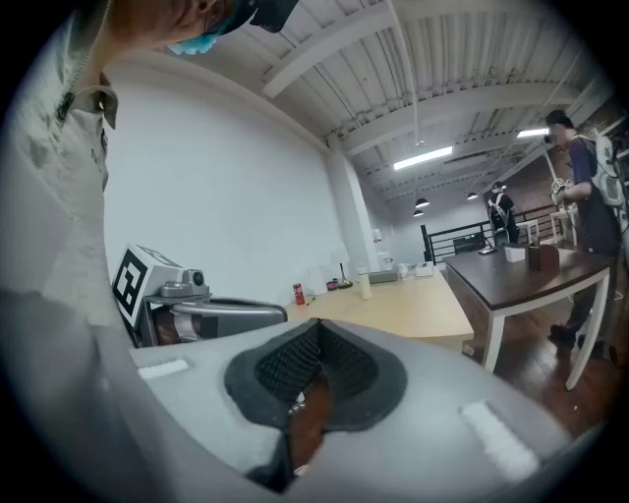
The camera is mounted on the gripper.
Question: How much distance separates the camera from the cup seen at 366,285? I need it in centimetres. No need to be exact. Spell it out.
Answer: eighty centimetres

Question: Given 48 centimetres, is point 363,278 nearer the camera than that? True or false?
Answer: false

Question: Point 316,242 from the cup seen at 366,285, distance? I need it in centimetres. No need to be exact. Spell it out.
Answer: seventy-nine centimetres

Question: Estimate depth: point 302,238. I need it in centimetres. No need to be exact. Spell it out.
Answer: one hundred thirty-two centimetres

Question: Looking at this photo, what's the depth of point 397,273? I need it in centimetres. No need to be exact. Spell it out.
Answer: ninety-nine centimetres

